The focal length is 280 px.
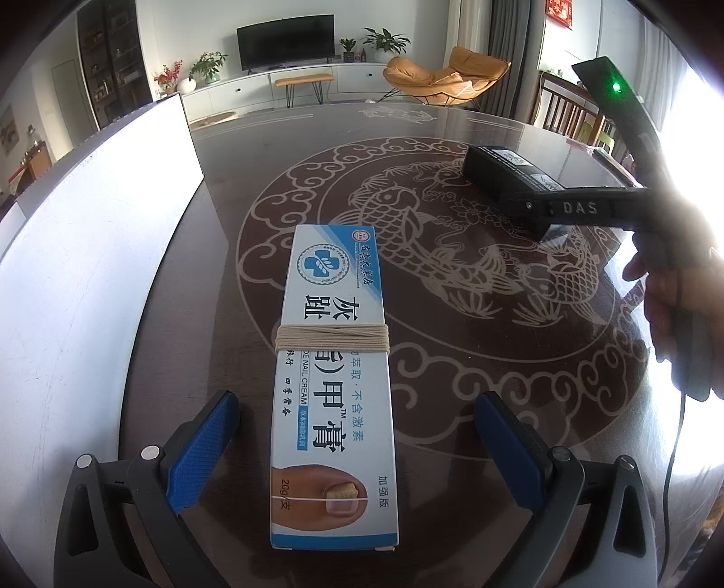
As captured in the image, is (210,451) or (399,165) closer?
(210,451)

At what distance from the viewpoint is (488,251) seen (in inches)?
6.66

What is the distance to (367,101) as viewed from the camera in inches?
62.53

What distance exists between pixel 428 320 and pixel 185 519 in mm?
155

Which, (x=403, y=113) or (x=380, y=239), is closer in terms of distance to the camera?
(x=380, y=239)

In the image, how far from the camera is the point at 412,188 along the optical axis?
21.0 cm

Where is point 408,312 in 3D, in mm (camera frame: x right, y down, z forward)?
(28, -1, 142)

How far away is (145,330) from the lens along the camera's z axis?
0.14 m

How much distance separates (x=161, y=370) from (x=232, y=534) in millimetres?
91

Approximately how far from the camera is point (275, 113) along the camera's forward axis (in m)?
0.37

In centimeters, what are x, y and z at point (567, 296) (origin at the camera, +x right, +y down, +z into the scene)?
(14.5, -1.2, 14.9)

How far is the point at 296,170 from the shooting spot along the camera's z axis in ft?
0.76

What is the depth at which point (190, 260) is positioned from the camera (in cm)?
16.6

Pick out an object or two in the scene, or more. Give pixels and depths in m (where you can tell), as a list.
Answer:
- white board (91, 271)
- glass-topped table (453, 362)
- white-and-blue cream box (335, 384): 0.097 m

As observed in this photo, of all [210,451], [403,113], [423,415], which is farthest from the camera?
[403,113]

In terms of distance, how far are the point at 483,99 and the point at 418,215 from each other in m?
2.61

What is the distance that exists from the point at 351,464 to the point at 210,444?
50 mm

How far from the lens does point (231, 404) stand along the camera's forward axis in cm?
10.3
